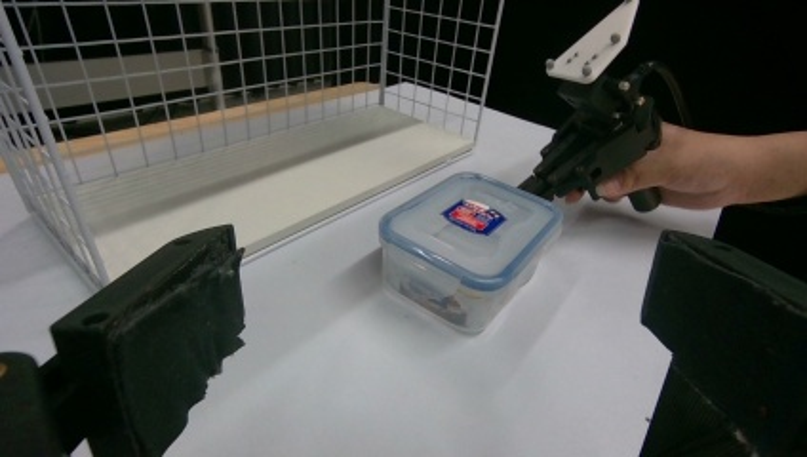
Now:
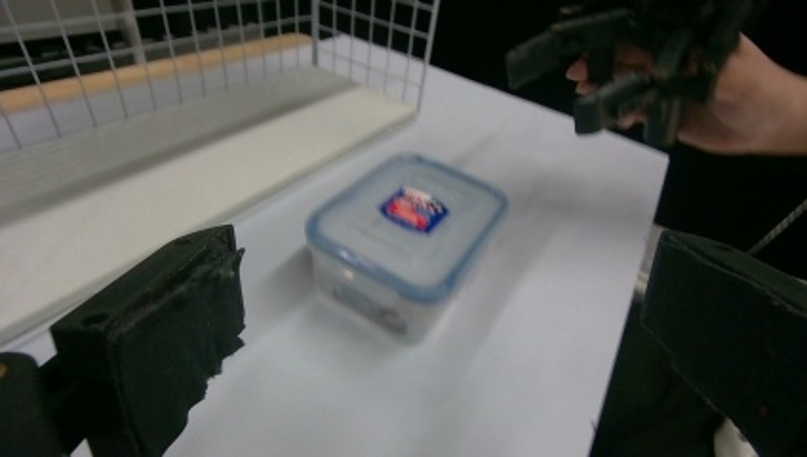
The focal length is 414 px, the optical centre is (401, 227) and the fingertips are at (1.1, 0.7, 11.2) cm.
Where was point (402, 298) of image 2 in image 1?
[463, 286]
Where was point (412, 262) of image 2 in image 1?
[472, 257]
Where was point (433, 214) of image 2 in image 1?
[491, 220]
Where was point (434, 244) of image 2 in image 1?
[493, 244]
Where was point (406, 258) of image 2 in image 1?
[467, 253]
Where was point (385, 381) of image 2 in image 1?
[445, 365]
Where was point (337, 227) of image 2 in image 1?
[406, 227]
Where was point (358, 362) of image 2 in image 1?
[420, 350]
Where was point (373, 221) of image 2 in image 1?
[438, 224]
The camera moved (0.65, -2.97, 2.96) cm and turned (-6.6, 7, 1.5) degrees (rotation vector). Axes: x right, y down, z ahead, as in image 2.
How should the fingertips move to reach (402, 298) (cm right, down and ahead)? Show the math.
In image 1: (463, 286)
Lens distortion: small
Without the rotation = (463, 286) rotated by (6.6, -7, -1.5) degrees = (412, 237)
Parallax in y = 237 - 298 = -61 px
Pixels from centre = 237 - 227 = 10 px
Depth = (focal length × move down - pixels from centre × move ahead) / parallax = (414 × (-2.97) - 10 × 2.96) / (-61) = (-1229.58 - 29.6) / (-61) = -1259.18 / (-61) = 20.6 cm
Right of the camera = (x - centre x) × depth / focal length = (402 - 401) × 20.6 / 414 = 0.0 cm
Down from the camera = (y - centre y) × depth / focal length = (298 - 227) × 20.6 / 414 = 3.5 cm
From the fingertips = (right, down, depth) - fingertips = (0.0, 3.5, 20.6) - (1.1, 0.7, 11.2) = (-1.1, 2.8, 9.4) cm
Between the fingers? no
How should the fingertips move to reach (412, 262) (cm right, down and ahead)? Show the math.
In image 1: (472, 257)
Lens distortion: small
Without the rotation = (472, 257) rotated by (6.6, -7, -1.5) degrees = (421, 208)
Parallax in y = 208 - 262 = -54 px
Pixels from centre = 208 - 227 = -19 px
Depth = (focal length × move down - pixels from centre × move ahead) / parallax = (414 × (-2.97) - (-19) × 2.96) / (-54) = (-1229.58 - (-56.24)) / (-54) = -1173.34 / (-54) = 21.7 cm
Right of the camera = (x - centre x) × depth / focal length = (412 - 401) × 21.7 / 414 = 0.6 cm
Down from the camera = (y - centre y) × depth / focal length = (262 - 227) × 21.7 / 414 = 1.8 cm
From the fingertips = (right, down, depth) - fingertips = (0.6, 1.8, 21.7) - (1.1, 0.7, 11.2) = (-0.5, 1.1, 10.5) cm
Between the fingers? no
